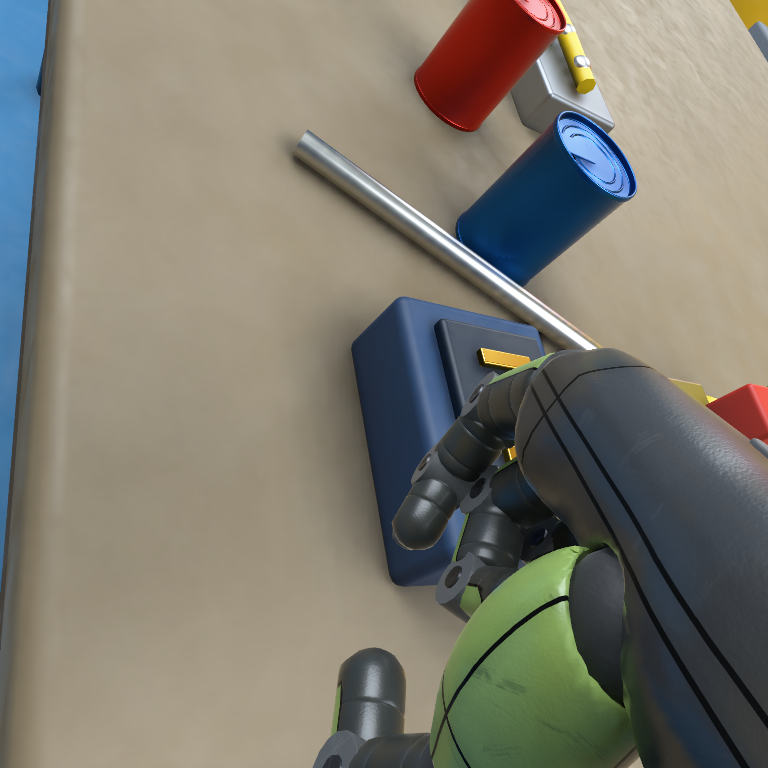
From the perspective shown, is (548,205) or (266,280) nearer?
(266,280)

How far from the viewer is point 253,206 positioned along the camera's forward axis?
1.112ft

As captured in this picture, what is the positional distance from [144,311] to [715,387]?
1.410 feet

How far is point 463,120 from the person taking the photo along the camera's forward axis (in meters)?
0.482

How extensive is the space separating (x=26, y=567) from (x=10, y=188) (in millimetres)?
1151

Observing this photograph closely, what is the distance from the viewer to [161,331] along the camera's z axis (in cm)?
27.7

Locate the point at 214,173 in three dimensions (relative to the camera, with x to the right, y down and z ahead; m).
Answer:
(-0.084, -0.104, 0.335)

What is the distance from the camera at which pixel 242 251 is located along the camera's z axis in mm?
321

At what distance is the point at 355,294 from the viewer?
35.0 centimetres

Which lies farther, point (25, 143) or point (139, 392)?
point (25, 143)

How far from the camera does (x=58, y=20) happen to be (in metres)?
0.338

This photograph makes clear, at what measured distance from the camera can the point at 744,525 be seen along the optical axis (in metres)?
0.081

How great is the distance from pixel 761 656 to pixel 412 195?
14.92 inches

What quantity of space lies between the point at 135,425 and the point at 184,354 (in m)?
0.039

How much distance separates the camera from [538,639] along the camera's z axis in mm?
93

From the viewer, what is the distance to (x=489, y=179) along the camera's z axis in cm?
48.0

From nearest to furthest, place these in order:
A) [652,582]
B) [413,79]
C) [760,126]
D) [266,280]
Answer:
[652,582] → [266,280] → [413,79] → [760,126]

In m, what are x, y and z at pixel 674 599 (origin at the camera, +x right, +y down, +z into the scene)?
(0.034, 0.025, 0.079)

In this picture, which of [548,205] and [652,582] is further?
[548,205]

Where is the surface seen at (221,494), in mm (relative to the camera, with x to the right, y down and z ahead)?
(-62, 42, 258)

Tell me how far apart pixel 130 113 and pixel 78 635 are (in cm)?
23.7

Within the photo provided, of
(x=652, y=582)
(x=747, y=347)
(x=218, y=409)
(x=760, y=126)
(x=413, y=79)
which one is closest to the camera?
(x=652, y=582)

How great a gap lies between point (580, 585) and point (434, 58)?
1.478 feet
